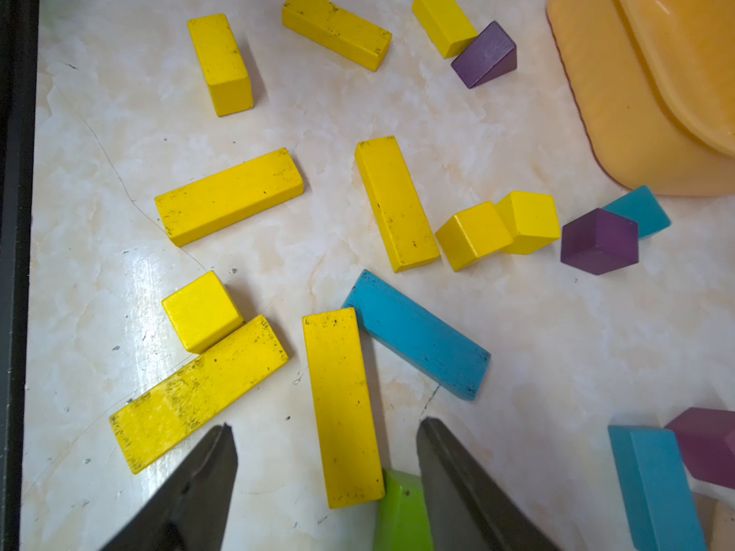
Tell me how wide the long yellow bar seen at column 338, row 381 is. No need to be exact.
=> Close to 3 cm.
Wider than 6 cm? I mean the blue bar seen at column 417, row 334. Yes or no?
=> no
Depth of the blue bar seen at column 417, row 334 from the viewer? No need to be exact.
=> Looks like 18 cm.
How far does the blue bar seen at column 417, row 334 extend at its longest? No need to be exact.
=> It comes to about 9 cm.
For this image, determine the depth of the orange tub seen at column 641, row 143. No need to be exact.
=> It's 22 cm away.
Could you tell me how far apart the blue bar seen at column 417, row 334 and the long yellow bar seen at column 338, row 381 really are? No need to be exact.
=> They're about 6 cm apart.
